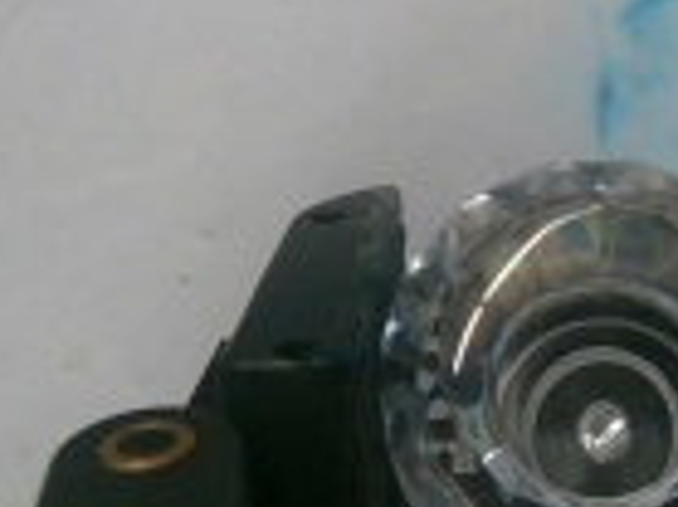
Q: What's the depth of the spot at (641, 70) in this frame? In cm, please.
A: That's 15.8 cm.
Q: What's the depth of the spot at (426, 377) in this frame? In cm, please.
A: That's 9.4 cm.
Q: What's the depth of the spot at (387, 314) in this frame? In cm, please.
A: That's 9.8 cm.
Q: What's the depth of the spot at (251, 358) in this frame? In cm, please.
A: That's 8.3 cm.
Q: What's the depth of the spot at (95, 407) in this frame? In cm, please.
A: That's 16.3 cm.
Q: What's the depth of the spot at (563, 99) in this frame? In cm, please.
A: That's 16.0 cm.
